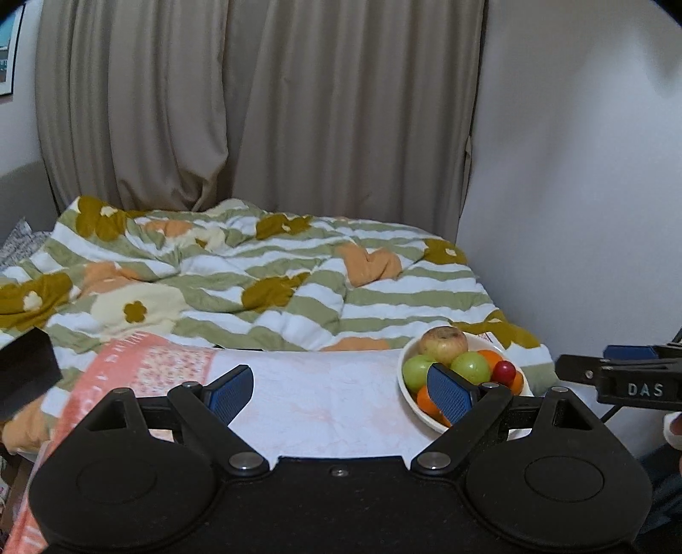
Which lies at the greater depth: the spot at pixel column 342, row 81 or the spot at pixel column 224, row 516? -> It's the spot at pixel column 342, row 81.
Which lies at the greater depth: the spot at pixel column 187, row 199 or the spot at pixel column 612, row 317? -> It's the spot at pixel column 187, row 199.
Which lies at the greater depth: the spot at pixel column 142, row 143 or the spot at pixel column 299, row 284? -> It's the spot at pixel column 142, row 143.
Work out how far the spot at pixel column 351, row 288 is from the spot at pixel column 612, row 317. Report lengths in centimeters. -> Just about 76.7 centimeters.
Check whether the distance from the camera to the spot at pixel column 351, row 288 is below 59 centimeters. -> No.
